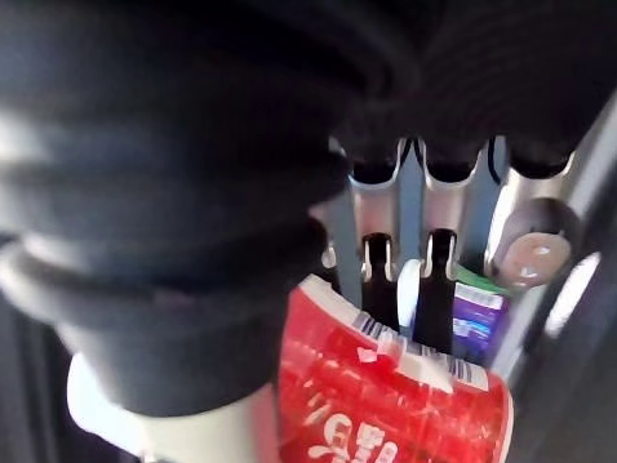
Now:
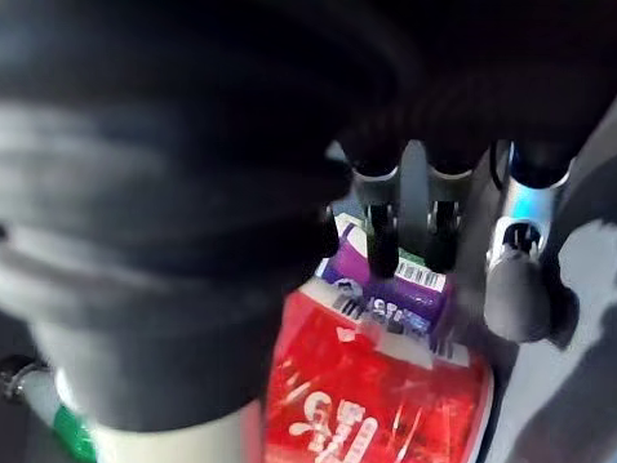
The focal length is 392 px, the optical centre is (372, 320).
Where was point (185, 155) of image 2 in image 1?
on the gripper
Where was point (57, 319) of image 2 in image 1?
on the gripper
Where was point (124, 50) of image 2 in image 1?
on the gripper
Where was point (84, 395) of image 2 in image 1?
on the gripper
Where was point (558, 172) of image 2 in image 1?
on the gripper
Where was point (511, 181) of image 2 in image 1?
on the gripper
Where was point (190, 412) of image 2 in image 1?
on the gripper
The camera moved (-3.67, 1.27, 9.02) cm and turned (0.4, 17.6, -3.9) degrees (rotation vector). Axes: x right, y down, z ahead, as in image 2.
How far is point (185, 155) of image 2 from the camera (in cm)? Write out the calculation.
Same point in image 1: it moves with the camera, so can't triangulate
Depth ~ 4.5 cm
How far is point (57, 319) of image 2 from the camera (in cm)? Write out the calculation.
Same point in image 1: it moves with the camera, so can't triangulate
Depth ~ 5.4 cm
